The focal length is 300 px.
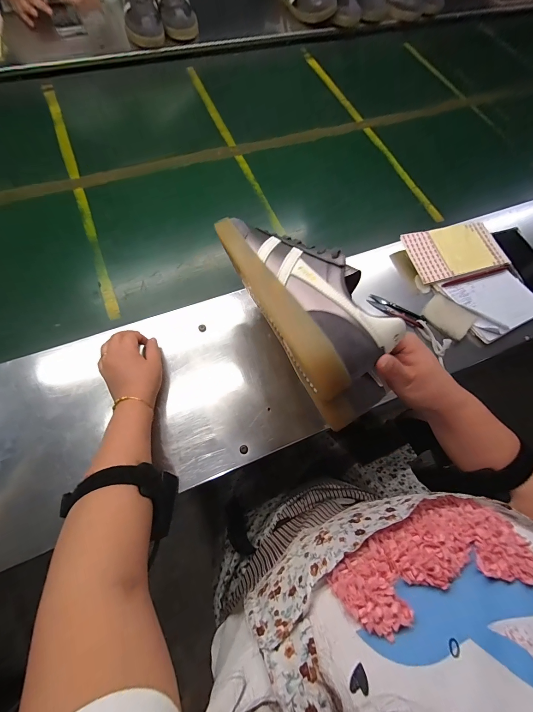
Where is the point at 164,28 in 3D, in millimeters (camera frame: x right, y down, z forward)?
(-267, -856, 776)

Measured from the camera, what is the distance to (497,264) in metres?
0.551

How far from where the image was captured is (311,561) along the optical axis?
0.621 ft

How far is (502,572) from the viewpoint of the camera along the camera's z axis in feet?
0.548

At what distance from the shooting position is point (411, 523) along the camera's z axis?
203 millimetres

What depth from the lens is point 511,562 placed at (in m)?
0.170

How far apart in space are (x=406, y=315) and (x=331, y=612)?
45.4 cm

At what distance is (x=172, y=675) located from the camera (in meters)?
0.203

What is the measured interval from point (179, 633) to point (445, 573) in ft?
2.833

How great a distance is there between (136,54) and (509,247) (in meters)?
1.046

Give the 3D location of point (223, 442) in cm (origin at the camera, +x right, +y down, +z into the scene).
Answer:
(-6.0, 11.9, 41.1)

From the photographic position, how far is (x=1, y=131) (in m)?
0.910

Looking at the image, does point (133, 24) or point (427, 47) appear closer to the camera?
point (133, 24)

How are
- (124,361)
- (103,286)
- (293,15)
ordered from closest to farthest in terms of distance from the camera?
(124,361) < (103,286) < (293,15)

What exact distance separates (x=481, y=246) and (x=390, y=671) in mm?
659

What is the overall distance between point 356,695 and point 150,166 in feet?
2.645

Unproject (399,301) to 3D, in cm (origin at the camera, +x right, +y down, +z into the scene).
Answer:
(24.0, -9.8, 53.4)

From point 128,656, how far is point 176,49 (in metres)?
1.212

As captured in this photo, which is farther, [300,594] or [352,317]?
[352,317]

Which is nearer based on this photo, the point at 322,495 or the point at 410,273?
the point at 322,495

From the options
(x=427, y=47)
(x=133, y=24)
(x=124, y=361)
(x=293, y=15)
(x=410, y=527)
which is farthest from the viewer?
(x=427, y=47)

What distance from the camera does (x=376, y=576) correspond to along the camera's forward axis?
0.172 metres

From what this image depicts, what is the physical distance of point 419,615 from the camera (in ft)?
0.529
